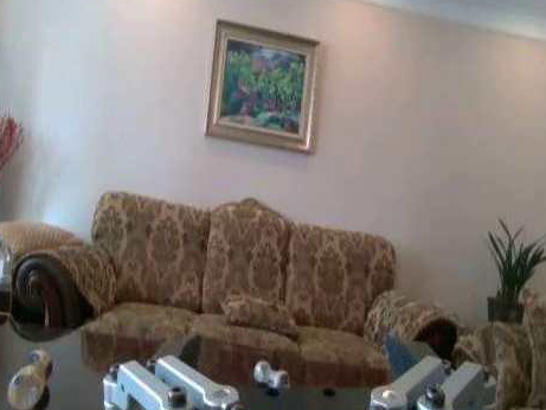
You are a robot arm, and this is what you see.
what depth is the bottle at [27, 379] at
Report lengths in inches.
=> Approximately 34.3in.
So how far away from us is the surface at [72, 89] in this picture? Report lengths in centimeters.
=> 282.7cm or so.
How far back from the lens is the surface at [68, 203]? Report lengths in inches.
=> Around 110.4in.
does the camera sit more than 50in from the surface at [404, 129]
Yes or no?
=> yes
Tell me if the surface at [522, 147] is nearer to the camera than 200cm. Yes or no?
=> no
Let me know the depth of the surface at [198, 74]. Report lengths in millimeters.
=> Somewhere near 2926mm.
